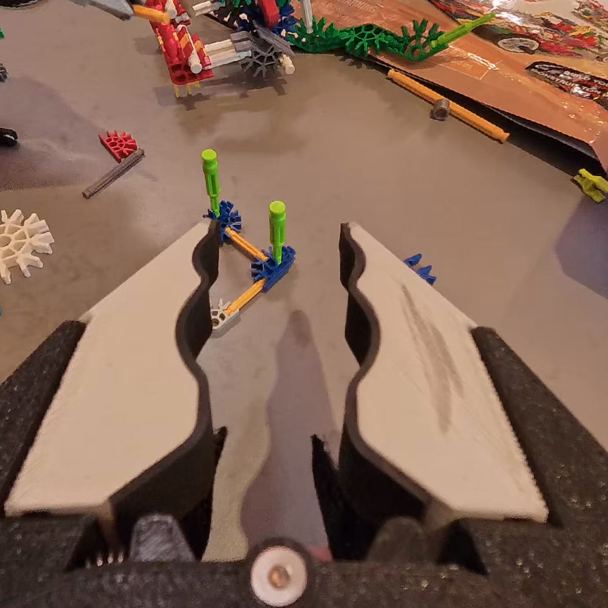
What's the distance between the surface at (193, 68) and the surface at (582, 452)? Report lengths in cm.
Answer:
24.5 cm.
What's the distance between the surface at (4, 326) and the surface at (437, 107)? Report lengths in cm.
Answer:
25.7 cm.
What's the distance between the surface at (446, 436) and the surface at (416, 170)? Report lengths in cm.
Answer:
21.2 cm.
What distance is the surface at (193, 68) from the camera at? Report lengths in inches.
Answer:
9.5 in.
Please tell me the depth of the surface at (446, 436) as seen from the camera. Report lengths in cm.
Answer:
7.4 cm.
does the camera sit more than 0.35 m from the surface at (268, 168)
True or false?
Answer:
False.
